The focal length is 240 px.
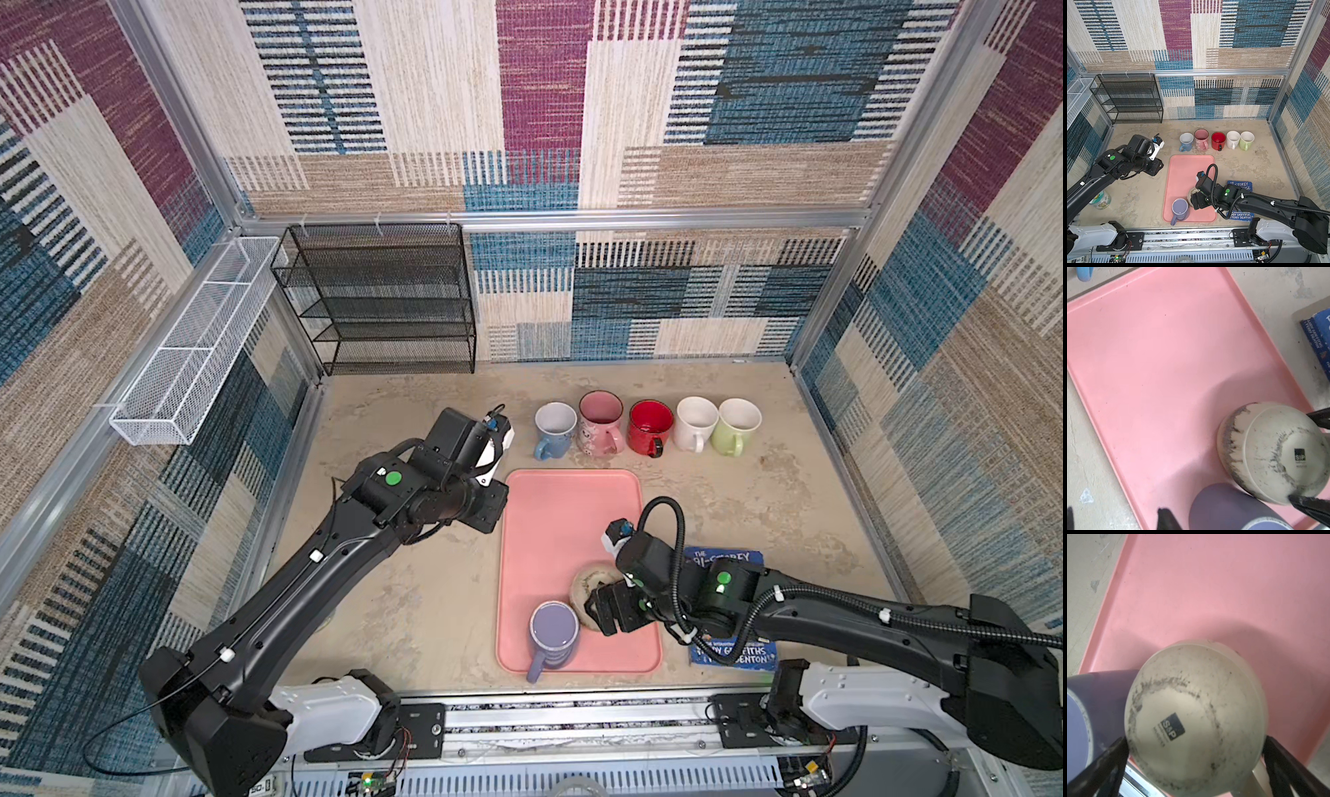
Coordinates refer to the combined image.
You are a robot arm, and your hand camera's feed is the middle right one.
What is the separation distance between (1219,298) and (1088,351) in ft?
0.678

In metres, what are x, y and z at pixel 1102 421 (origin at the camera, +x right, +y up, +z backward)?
(-0.122, -0.030, -0.295)

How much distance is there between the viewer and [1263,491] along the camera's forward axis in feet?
0.961

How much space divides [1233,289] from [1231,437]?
0.203 metres

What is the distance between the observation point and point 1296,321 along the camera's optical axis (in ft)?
1.361

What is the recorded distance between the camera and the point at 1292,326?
411mm

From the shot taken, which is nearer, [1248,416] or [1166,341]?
[1248,416]

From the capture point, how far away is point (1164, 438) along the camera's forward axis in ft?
1.066

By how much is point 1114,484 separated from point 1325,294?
41.0 cm

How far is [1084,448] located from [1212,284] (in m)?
0.285

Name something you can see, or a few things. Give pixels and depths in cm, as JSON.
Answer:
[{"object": "upturned mug", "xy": [1276, 451], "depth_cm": 28.3}]

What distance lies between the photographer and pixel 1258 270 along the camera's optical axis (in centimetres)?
40.0

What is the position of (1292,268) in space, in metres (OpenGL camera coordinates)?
(0.139, 0.193, -0.421)

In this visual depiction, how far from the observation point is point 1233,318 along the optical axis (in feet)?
1.227

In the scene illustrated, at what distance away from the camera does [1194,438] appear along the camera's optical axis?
34.0 cm

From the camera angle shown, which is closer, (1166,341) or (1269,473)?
(1269,473)

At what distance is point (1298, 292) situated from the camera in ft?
1.381

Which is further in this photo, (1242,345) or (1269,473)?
(1242,345)
